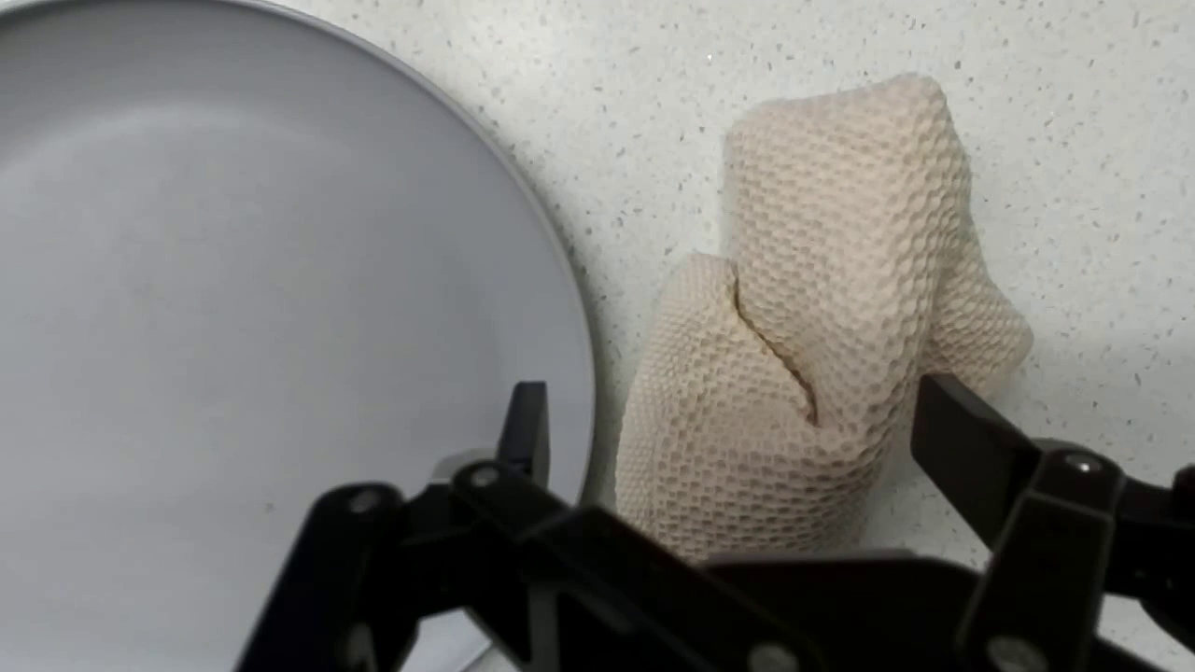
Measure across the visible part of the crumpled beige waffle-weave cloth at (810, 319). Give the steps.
Real size ≈ 12.0 cm
Endpoints: (679, 265), (988, 393)
Size in the image = √((988 − 679)² + (393 − 265)²) = 334 px
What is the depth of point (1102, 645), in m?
0.082
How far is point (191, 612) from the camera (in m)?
0.252
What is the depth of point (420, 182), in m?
0.238
